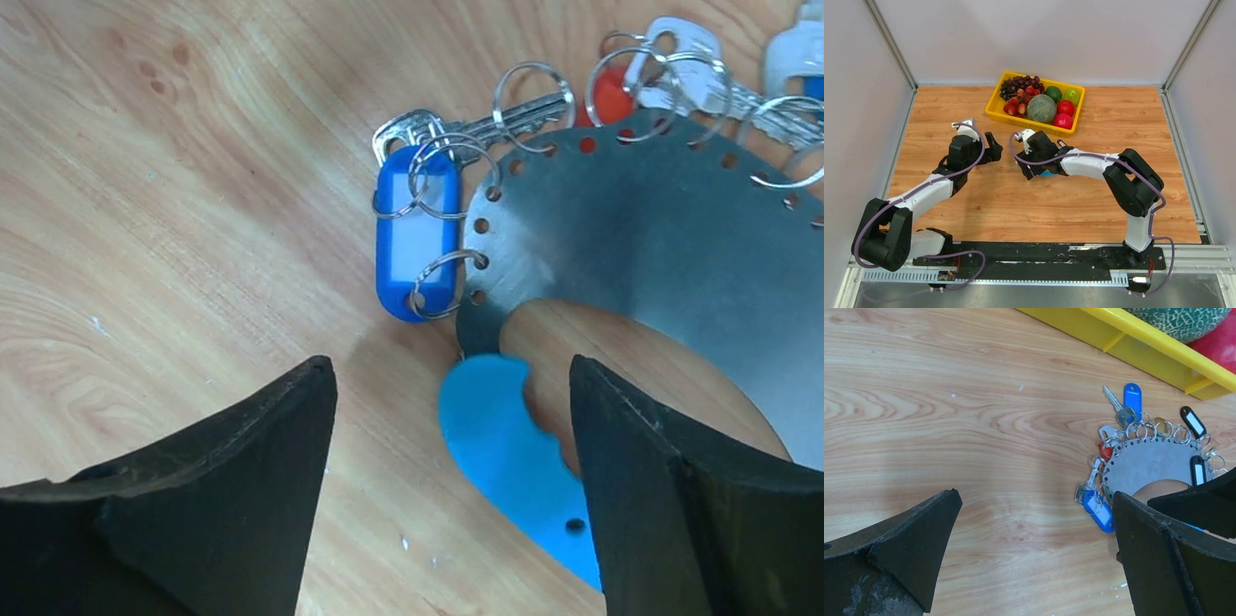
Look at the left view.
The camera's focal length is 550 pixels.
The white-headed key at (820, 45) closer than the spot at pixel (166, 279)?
Yes.
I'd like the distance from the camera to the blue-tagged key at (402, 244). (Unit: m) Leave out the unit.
0.152
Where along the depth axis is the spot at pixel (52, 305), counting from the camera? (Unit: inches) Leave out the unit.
7.0
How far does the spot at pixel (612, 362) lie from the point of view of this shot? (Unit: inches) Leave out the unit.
6.1
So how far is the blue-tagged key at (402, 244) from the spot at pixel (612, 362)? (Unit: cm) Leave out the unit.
6.9
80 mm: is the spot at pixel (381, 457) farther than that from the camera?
Yes.
